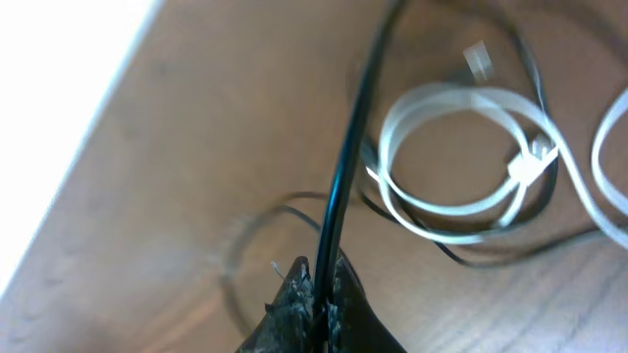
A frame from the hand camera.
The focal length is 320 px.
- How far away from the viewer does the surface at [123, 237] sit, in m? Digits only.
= 0.412
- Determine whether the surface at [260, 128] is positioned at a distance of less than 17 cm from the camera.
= No
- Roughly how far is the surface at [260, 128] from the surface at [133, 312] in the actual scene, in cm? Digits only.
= 29.7
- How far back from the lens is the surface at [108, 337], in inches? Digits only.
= 16.8
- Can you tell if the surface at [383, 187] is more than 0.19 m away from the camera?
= Yes
